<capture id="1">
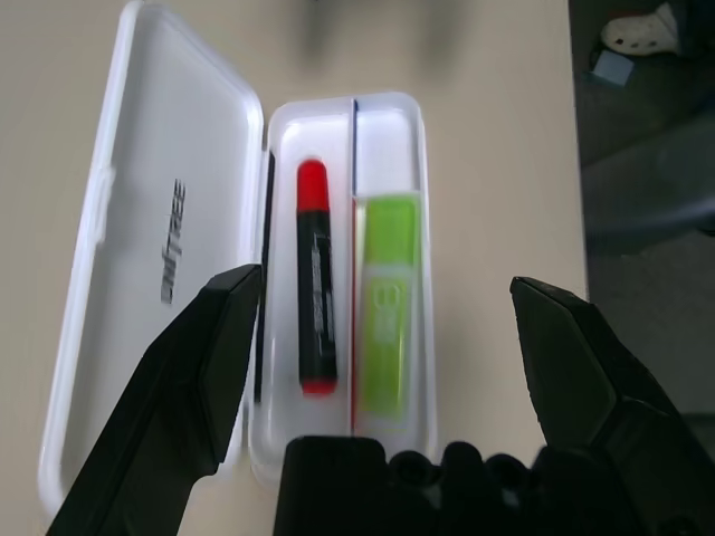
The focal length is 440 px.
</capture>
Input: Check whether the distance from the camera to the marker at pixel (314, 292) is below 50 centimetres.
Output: yep
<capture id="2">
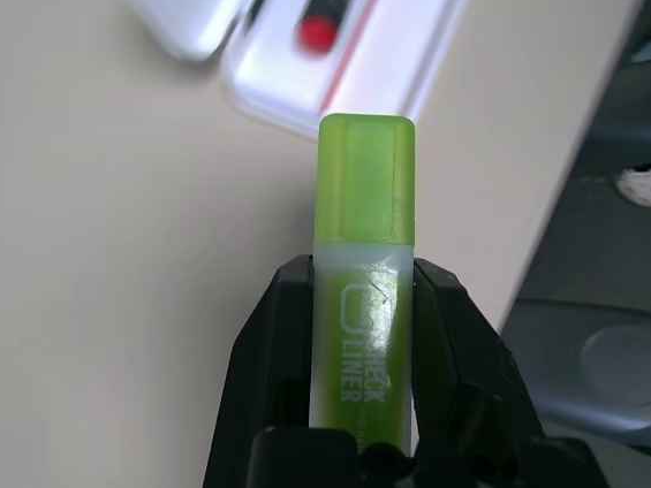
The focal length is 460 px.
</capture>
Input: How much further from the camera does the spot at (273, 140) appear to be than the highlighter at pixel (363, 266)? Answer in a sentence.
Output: Relative to the highlighter at pixel (363, 266), the spot at (273, 140) is further back by 9.9 centimetres.
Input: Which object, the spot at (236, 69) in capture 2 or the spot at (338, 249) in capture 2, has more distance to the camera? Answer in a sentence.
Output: Out of the spot at (236, 69) in capture 2 and the spot at (338, 249) in capture 2, the one further from the camera is the spot at (236, 69) in capture 2.
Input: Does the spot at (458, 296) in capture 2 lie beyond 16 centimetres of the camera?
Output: nope
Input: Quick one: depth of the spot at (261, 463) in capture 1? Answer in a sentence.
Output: Along the camera's viewing axis, the spot at (261, 463) in capture 1 is 20.9 centimetres out.
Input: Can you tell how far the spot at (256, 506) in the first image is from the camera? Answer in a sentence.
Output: The distance between the lens and the spot at (256, 506) in the first image is 20.6 centimetres.
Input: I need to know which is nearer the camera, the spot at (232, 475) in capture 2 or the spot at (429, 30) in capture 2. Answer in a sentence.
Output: From the camera's viewpoint, the closer of the spot at (232, 475) in capture 2 and the spot at (429, 30) in capture 2 is the spot at (232, 475) in capture 2.
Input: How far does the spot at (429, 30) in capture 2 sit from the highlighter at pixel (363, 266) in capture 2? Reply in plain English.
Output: Straight-line distance, the highlighter at pixel (363, 266) in capture 2 to the spot at (429, 30) in capture 2: 15.7 centimetres.
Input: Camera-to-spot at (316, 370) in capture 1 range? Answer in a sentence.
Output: From where the picture was taken, the spot at (316, 370) in capture 1 is about 20.5 centimetres away.
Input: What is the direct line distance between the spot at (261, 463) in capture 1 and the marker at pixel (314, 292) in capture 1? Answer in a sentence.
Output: Measured point to point, the spot at (261, 463) in capture 1 and the marker at pixel (314, 292) in capture 1 are 8.4 centimetres apart.
